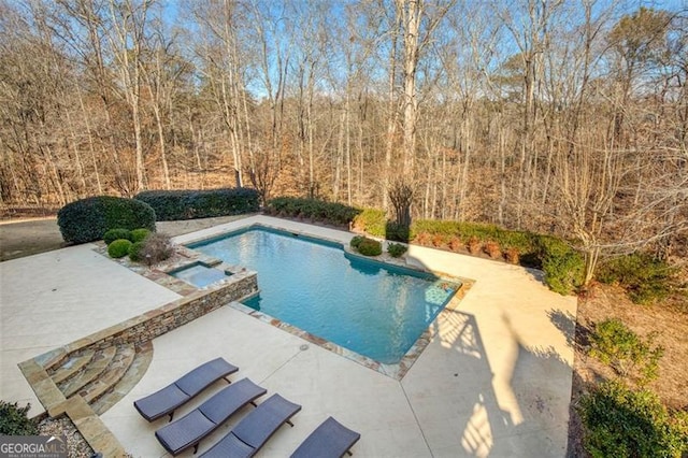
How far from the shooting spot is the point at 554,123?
43.2 feet

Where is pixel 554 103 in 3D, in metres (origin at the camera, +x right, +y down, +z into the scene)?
(8.76, -5.22, 13.17)

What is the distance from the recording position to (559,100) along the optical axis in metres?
13.2

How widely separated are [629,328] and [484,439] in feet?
14.1

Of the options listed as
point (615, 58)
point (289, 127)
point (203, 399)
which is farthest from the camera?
point (289, 127)

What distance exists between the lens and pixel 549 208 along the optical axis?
34.8ft

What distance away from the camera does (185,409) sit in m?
4.21

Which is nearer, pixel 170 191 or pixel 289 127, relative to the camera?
pixel 170 191

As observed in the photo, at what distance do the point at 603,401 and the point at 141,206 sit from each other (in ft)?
41.0

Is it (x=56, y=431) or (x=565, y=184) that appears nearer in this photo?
(x=56, y=431)

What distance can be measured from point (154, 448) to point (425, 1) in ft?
47.1

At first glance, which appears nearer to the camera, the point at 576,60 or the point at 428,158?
the point at 576,60

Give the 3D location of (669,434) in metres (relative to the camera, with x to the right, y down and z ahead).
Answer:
(3.12, 1.97, 3.03)

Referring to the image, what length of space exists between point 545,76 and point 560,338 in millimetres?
12555

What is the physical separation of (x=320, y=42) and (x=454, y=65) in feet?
22.4

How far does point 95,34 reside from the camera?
14.4 metres

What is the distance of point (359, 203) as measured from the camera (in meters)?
20.1

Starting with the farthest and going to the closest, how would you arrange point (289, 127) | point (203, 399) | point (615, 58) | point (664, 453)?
point (289, 127)
point (615, 58)
point (203, 399)
point (664, 453)

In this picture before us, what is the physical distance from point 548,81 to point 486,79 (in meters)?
2.58

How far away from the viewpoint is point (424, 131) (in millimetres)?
16344

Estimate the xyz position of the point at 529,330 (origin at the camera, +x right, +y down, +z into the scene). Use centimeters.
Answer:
(351, 192, 598)

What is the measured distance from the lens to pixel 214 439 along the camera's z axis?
378 centimetres

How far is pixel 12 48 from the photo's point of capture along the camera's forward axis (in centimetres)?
1308
